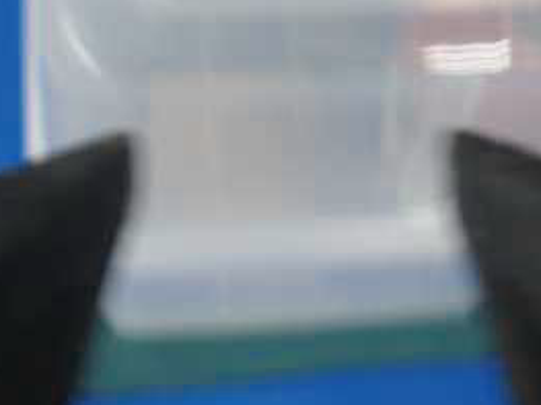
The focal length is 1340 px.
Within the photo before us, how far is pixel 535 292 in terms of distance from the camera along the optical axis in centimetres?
12.4

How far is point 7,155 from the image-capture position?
0.359 meters

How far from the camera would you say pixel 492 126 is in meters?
0.302

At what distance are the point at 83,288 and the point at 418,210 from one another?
155 mm

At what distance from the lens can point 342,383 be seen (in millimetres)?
335

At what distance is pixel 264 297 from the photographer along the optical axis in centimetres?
31.7

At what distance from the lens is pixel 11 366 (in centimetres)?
11.9

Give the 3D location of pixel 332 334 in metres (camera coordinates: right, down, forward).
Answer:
(0.016, 0.033, 0.340)

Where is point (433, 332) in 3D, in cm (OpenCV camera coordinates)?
(4.1, 3.3, 34.1)

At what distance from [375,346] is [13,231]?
0.760 ft

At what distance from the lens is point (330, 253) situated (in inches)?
10.70

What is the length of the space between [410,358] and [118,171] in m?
0.205

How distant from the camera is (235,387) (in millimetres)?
333

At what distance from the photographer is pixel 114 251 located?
14.5cm

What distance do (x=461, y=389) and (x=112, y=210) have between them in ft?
0.685

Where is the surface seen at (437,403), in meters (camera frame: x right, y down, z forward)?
(0.041, 0.050, 0.334)
